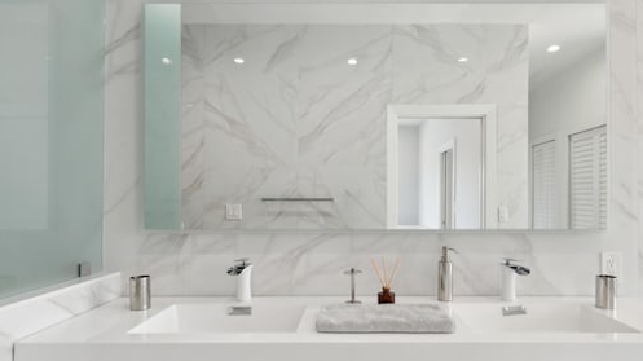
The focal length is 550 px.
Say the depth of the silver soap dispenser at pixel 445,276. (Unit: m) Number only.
1.77
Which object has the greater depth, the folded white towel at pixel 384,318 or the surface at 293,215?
surface at 293,215
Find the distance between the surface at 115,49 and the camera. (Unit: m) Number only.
1.85
